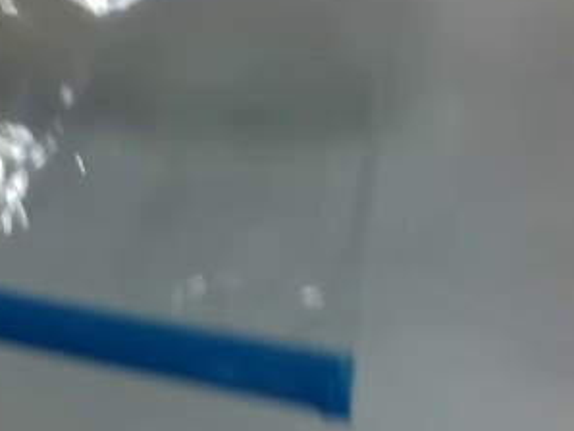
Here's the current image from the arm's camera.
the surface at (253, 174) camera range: 0.23 m.
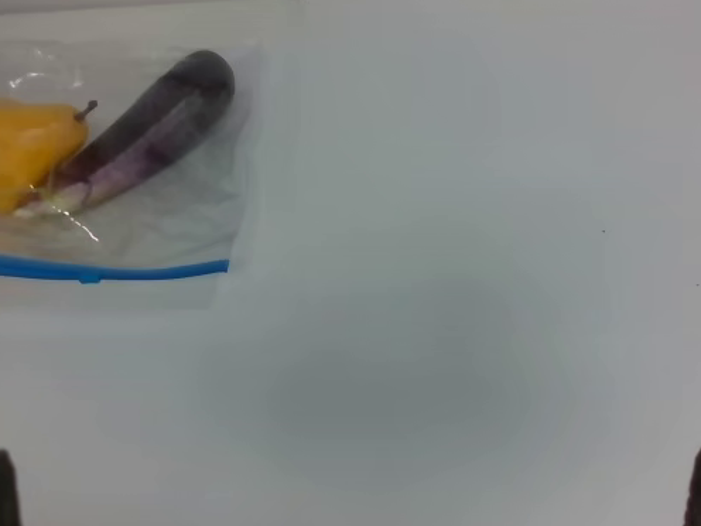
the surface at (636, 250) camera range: 0.49 m.
